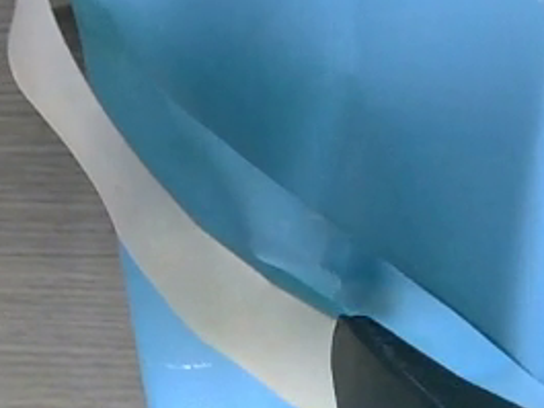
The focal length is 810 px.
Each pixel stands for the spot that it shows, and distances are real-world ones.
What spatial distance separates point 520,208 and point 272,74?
0.057m

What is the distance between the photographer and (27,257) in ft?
0.607

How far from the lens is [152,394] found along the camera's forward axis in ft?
0.594

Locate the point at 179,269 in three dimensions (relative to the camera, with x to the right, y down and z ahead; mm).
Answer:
(-19, 14, 165)

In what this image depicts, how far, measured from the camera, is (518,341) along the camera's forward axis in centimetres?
17.3

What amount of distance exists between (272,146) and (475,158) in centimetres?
4.0

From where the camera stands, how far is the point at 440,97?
6.35 inches

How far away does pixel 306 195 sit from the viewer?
0.160 meters

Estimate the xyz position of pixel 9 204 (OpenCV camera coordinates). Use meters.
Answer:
(-0.061, 0.000, 0.181)

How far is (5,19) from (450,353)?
0.386ft

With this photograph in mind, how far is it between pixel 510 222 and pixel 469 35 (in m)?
0.038

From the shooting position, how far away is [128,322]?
19.1 centimetres

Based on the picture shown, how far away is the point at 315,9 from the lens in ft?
0.507

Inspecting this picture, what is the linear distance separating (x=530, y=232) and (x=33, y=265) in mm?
110

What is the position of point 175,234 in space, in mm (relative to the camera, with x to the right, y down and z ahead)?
(-20, 6, 162)

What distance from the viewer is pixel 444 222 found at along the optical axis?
16.5 centimetres

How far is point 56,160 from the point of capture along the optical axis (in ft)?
0.587

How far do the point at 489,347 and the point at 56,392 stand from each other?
0.339 feet
